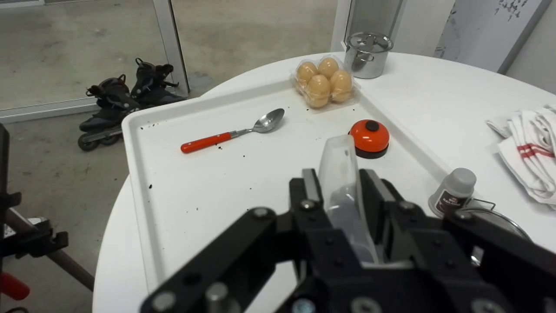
Of the orange-and-black dome and the grey shaker, the one in front from the camera's view is the grey shaker.
In this image, the depth of the spoon is roughly 56.6 centimeters.
Measured end to end, the grey shaker is approximately 7.4 centimeters.
